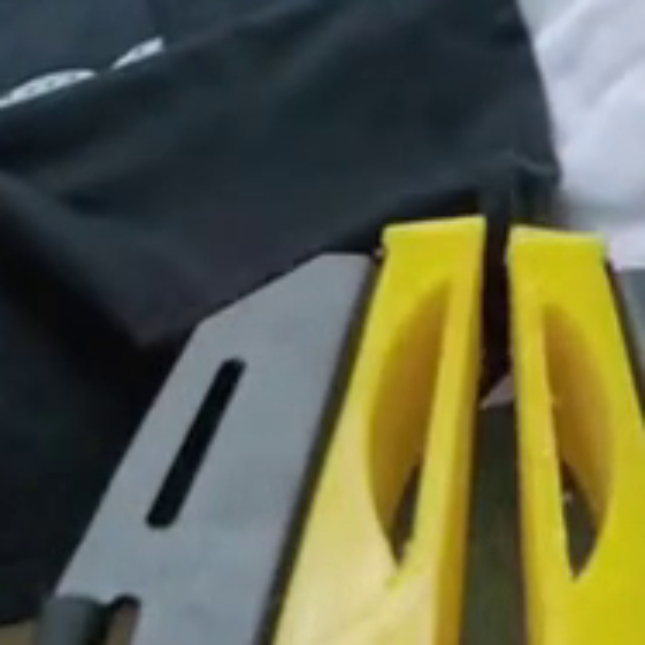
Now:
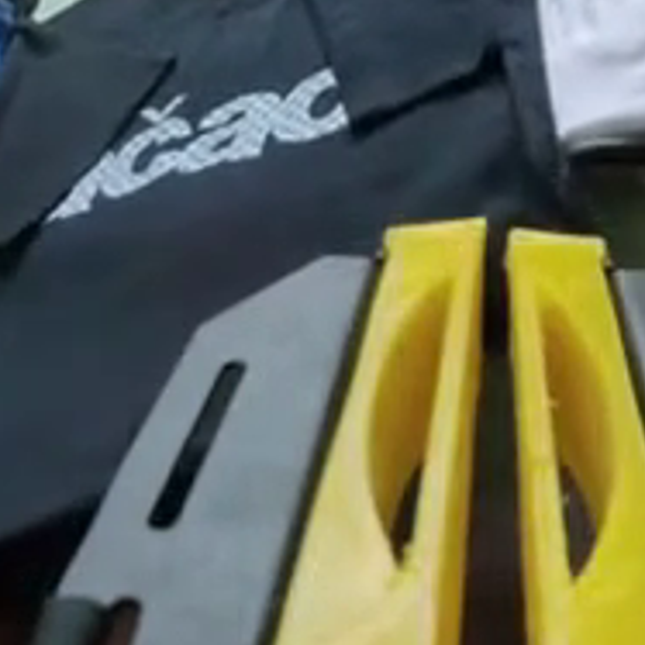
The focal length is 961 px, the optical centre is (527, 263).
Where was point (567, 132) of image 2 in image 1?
hidden
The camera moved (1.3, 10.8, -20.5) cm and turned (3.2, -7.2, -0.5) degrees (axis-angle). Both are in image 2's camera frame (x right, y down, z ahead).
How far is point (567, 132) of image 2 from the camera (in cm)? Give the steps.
Match in image 1: hidden, so can't triangulate
Depth by eye ≈ 49.1 cm
